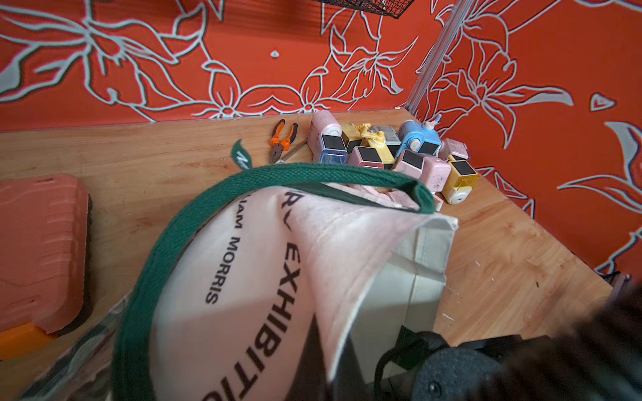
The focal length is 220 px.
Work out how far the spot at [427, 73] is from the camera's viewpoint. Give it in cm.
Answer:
80.8 cm
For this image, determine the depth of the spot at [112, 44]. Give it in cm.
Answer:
39.2 cm
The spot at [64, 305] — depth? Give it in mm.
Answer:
216 mm
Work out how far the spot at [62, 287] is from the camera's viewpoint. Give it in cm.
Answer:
22.1 cm
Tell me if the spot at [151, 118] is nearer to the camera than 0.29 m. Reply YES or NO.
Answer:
NO
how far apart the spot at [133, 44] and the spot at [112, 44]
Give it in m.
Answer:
0.030 m
